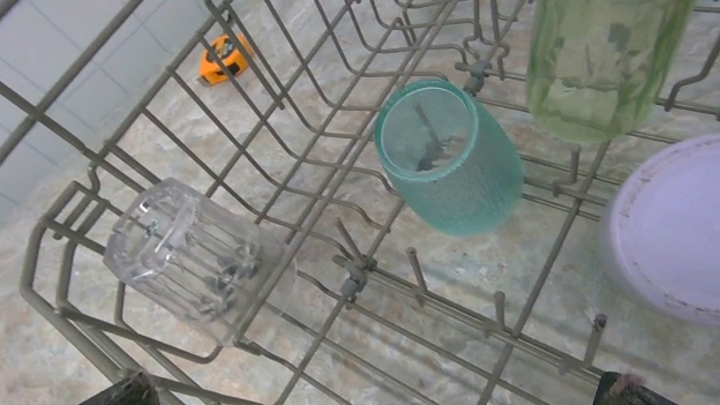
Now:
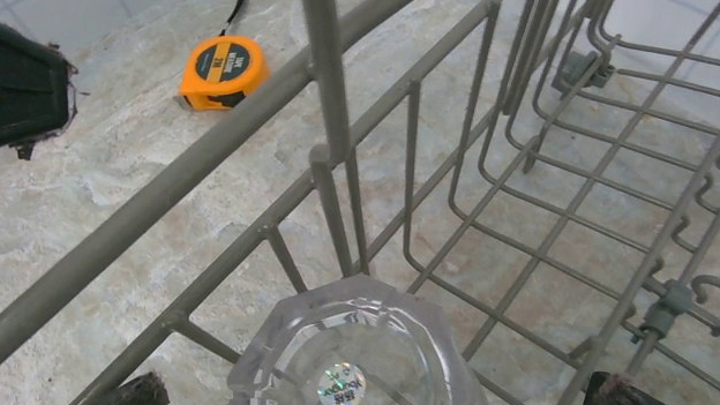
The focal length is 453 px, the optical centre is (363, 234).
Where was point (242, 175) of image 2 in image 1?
[243, 109]
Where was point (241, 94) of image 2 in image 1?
[235, 65]
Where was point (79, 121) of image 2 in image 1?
[149, 113]
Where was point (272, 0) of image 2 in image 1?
[249, 10]
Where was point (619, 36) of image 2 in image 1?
out of view
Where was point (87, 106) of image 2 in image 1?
[151, 105]
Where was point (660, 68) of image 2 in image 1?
out of view
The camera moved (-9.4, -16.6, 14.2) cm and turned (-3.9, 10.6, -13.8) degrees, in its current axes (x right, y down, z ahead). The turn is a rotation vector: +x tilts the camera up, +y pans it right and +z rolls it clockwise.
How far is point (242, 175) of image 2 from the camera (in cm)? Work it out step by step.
In image 1: (243, 109)
Lens distortion: small
Corrected for the turn = (243, 109) rotated by (3.9, -10.6, 13.8) degrees = (186, 28)
Parallax in y = 28 - 175 = -147 px
Pixels from centre = 28 - 234 = -206 px
Depth = (focal length · move down - pixels from centre · move ahead) / parallax = (453 · (-16.6) - (-206) · 14.2) / (-147) = (-7519.8 - (-2925.2)) / (-147) = -4594.6 / (-147) = 31.3 cm
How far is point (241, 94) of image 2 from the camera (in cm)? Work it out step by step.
In image 1: (235, 65)
Lens distortion: small
Corrected for the turn = (235, 65) rotated by (3.9, -10.6, 13.8) degrees = (187, -23)
Parallax in y = -23 - 94 = -117 px
Pixels from centre = -23 - 234 = -257 px
Depth = (focal length · move down - pixels from centre · move ahead) / parallax = (453 · (-16.6) - (-257) · 14.2) / (-117) = (-7519.8 - (-3649.4)) / (-117) = -3870.4 / (-117) = 33.1 cm
